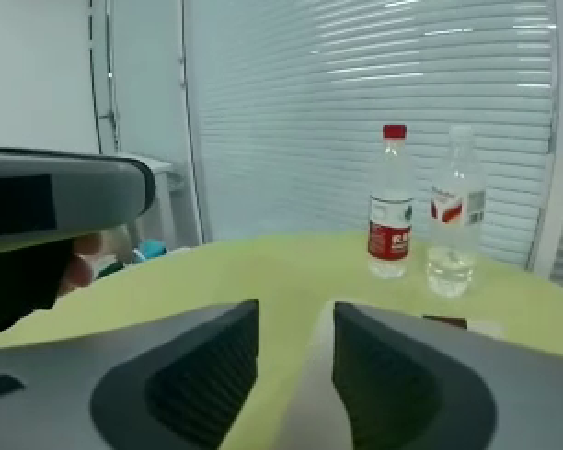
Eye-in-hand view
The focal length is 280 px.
Operator: Tell me the distance from the viewpoint to the point at (184,193). Answer in mm. No need to be exact. Number only.
Robot: 1202
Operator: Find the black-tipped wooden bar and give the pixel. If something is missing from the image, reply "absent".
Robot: absent
Operator: How far is the red-capped bottle from me, looking through this camera in mm? No need to be exact. Number only. If something is missing from the image, reply "absent".
Robot: 363
